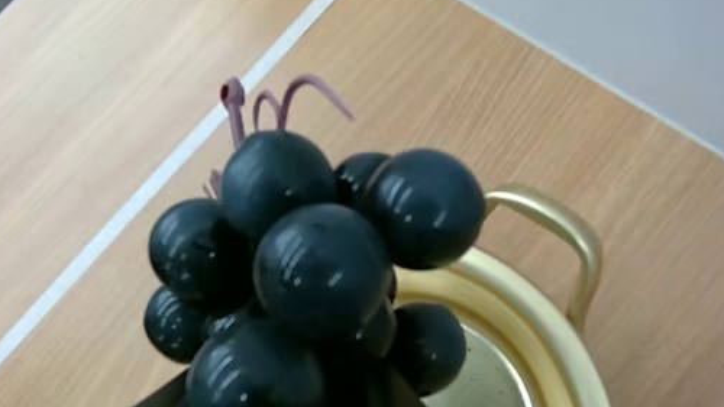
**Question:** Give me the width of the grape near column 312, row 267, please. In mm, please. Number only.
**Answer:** 23

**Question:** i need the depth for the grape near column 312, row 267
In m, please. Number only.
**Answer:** 0.090

